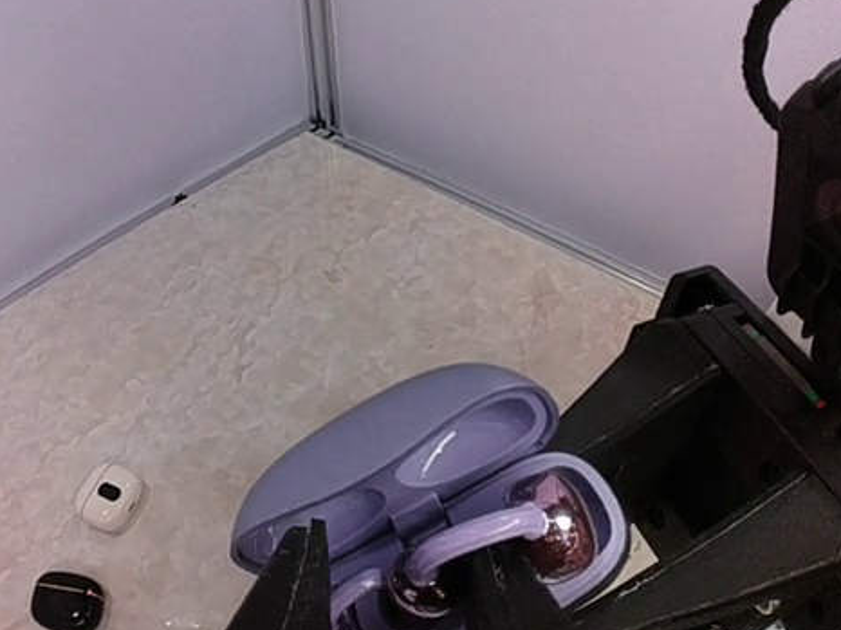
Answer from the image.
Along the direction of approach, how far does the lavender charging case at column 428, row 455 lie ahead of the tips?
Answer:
About 0.4 in
